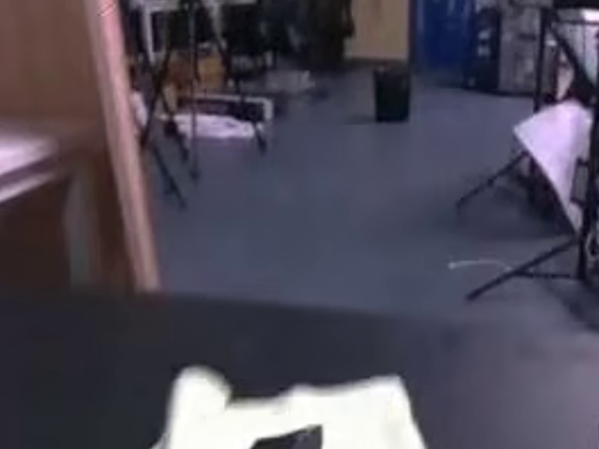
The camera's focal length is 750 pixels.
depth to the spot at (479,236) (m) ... 2.97
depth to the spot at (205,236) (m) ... 3.14
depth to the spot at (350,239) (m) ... 3.03
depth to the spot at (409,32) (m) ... 7.17
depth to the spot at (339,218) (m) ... 3.28
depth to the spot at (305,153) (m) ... 4.41
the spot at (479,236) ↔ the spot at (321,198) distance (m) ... 0.86
